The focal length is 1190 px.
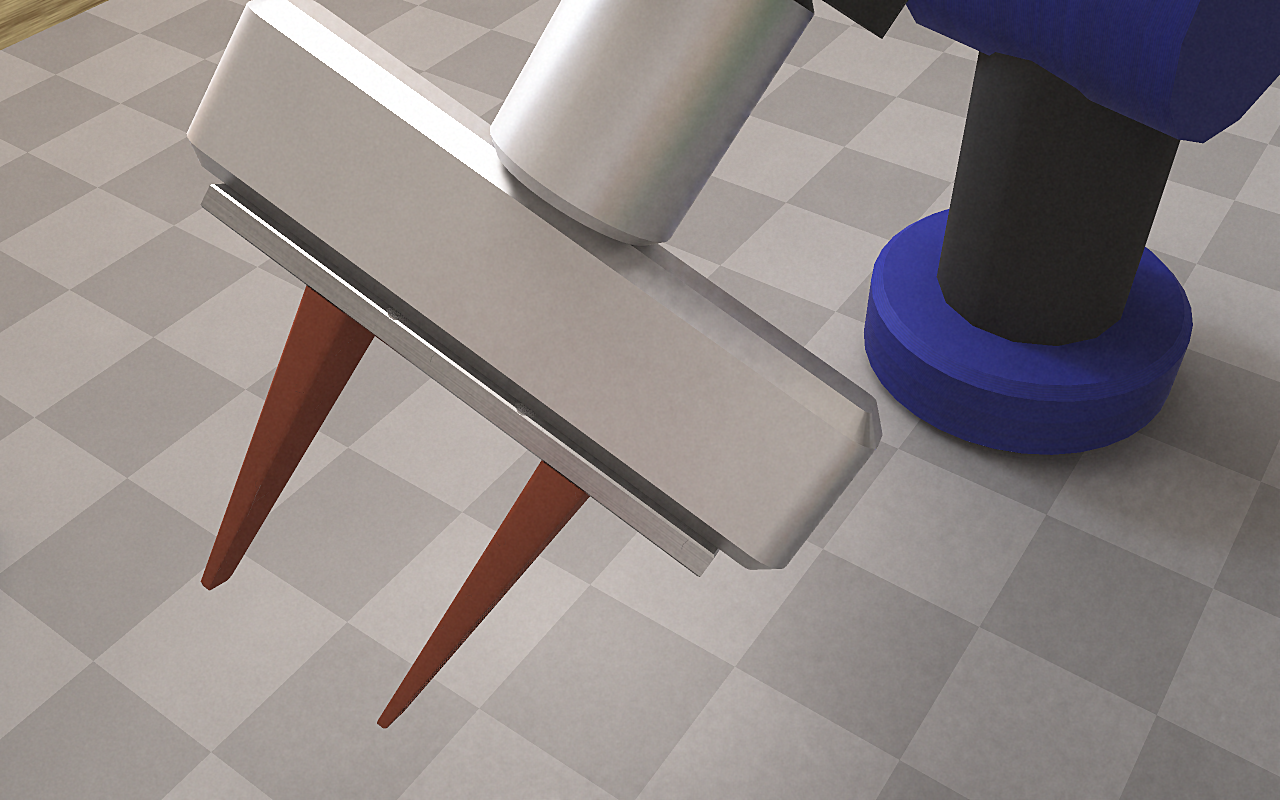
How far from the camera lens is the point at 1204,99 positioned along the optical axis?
345 millimetres

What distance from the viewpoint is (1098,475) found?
17.06 inches

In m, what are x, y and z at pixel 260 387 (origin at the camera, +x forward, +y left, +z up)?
(0.478, 0.152, 0.005)

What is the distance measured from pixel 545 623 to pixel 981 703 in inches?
5.51

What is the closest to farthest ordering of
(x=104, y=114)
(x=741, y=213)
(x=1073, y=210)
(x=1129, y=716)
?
(x=1129, y=716), (x=1073, y=210), (x=741, y=213), (x=104, y=114)

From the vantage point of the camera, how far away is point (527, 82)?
0.744ft

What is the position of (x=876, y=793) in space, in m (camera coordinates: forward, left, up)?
(0.347, -0.069, -0.114)

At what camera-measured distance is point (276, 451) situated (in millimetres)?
268

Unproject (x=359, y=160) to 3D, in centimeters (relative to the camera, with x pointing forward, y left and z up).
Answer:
(24.3, 5.7, 4.9)

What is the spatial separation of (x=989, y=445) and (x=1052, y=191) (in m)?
0.10

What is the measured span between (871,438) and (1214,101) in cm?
19.8

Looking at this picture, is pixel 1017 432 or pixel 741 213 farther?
pixel 741 213

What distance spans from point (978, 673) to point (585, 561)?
0.438ft

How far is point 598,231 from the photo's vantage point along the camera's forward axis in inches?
9.03

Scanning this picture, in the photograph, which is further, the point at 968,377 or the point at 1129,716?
the point at 968,377

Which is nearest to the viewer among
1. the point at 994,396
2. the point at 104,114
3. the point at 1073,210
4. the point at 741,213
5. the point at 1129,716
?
the point at 1129,716

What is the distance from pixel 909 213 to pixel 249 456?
36.7cm

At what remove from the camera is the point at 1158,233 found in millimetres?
537

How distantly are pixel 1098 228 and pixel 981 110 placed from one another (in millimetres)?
55

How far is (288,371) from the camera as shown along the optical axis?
261 millimetres

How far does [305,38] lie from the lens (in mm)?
242

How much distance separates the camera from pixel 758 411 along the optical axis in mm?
230

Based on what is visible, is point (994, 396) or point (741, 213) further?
point (741, 213)
